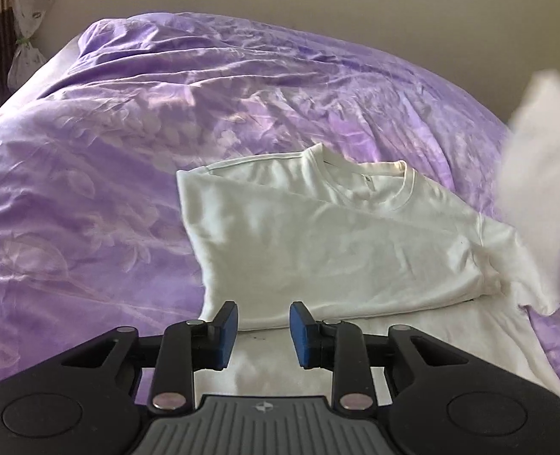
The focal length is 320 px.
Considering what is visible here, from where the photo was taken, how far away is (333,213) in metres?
0.414

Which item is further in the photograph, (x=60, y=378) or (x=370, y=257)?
(x=370, y=257)

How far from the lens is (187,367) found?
0.238 feet

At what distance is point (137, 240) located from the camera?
0.306 metres

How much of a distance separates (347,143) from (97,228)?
43.1 centimetres

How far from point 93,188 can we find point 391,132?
569mm

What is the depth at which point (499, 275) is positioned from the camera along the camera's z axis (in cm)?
42.2

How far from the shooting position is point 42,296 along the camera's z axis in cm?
21.9

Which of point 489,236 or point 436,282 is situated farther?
point 489,236

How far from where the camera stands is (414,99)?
2.773ft

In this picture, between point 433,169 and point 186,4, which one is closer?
point 433,169

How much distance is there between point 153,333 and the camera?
249 mm

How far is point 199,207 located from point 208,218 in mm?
19

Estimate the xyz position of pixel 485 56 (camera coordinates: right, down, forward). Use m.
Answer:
(1.508, -1.242, 1.700)

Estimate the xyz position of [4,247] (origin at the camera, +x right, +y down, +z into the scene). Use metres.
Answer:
(-0.269, 0.019, 0.224)

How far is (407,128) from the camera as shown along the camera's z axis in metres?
0.692

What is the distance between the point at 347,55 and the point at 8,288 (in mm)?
1078

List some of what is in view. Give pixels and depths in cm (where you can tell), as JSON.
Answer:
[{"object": "white T-shirt", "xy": [327, 242], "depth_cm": 38.6}, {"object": "tied white drape", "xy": [32, 13]}, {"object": "lifted sleeve", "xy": [540, 187]}, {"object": "purple bed cover", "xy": [92, 162], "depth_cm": 33.4}]
